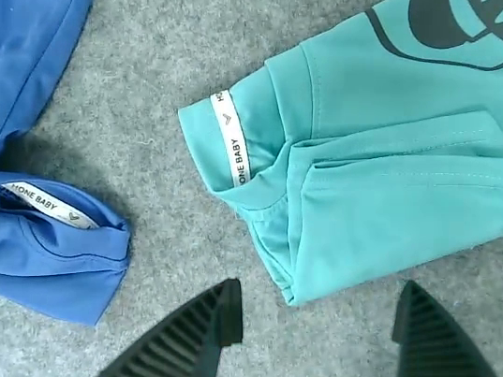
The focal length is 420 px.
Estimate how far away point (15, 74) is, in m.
0.228
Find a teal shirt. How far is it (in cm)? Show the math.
Position in the image: (400, 175)
Edges: (359, 14), (438, 257)
Size in the image = √((438 - 359)² + (257 - 14)²) = 256 px
Actual size ≈ 12.9 cm
Distance from the camera = focal length · actual size / size in the image = 420 · 12.9 / 256 = 21.2 cm
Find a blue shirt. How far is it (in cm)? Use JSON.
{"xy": [39, 253], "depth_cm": 22.1}
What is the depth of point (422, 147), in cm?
21.8
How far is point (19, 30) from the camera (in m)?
0.229
